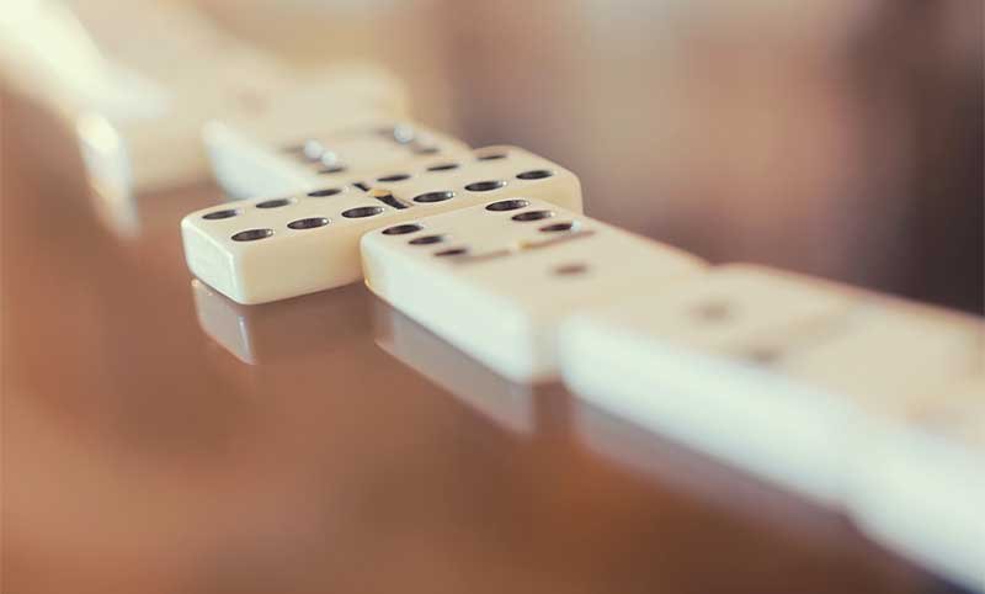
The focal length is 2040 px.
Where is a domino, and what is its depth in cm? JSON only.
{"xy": [344, 217], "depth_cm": 24.9}
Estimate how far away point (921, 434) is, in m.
0.177
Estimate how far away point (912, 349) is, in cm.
18.8
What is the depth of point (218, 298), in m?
0.248
